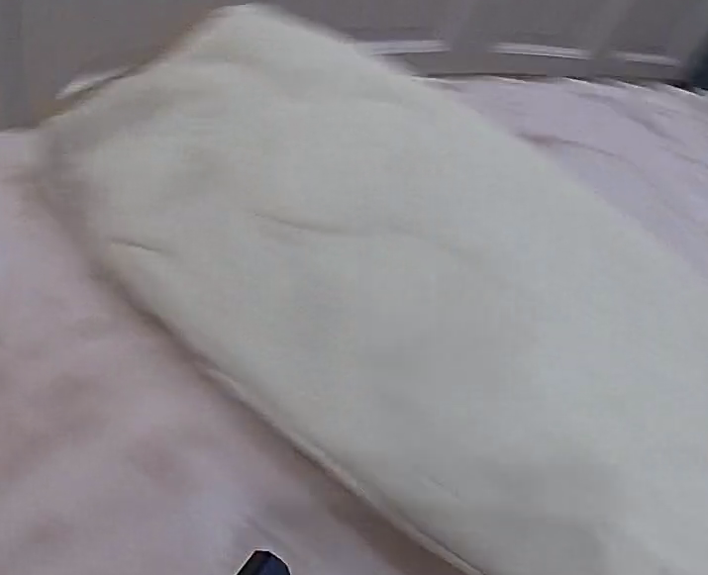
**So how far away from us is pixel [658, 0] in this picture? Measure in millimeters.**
The camera is 1190 millimetres from pixel [658, 0].

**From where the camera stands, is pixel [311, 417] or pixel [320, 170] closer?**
That would be pixel [311, 417].

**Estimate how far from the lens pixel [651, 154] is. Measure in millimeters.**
That's 337 millimetres.

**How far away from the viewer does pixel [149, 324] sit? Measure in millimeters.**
Somewhere near 183 millimetres.

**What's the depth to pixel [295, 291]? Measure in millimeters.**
Close to 191 millimetres.

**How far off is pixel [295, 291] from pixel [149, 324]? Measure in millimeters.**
Somewhere around 48 millimetres.

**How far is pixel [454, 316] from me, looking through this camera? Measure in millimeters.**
Looks like 197 millimetres.

